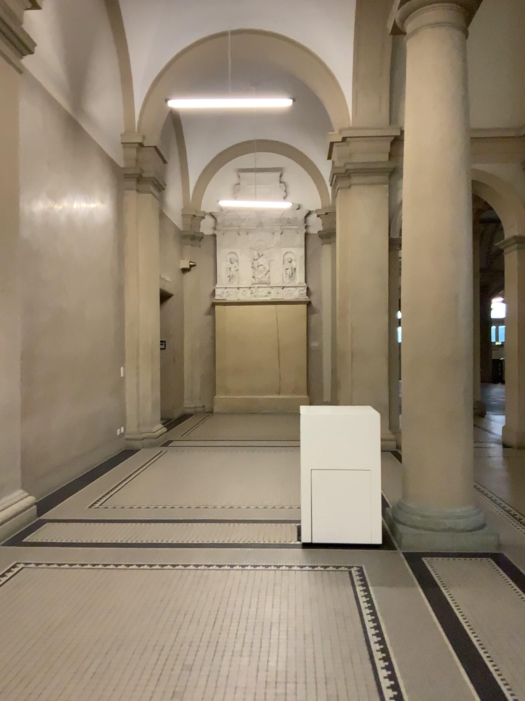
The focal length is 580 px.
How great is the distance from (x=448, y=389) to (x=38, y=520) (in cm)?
349

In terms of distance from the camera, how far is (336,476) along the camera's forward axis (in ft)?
14.3

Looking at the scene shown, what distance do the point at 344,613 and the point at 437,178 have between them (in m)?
3.11

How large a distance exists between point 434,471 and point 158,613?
7.48ft

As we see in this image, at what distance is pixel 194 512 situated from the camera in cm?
496

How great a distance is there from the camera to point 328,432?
4.36m

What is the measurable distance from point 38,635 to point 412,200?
3.82 m

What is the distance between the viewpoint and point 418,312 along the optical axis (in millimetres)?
4453

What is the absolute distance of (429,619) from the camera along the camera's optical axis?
3178mm

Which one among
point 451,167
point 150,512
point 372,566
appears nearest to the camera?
point 372,566

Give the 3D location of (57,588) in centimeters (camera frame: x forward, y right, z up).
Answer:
(361, -128, -149)

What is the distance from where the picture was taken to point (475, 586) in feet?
11.8

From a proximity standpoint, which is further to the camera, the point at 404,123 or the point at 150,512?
the point at 150,512

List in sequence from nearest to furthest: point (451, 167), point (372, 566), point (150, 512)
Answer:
point (372, 566), point (451, 167), point (150, 512)

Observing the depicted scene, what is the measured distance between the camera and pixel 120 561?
4.02 meters

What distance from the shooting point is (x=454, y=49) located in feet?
14.4

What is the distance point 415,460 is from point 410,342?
91cm

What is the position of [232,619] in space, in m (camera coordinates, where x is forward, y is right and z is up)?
(3.19, -0.17, -1.48)

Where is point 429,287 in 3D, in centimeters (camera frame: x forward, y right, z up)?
(441, 126, 46)

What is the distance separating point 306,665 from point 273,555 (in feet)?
4.67

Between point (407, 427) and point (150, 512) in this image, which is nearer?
point (407, 427)

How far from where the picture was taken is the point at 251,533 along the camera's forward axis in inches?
178

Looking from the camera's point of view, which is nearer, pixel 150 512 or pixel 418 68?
pixel 418 68
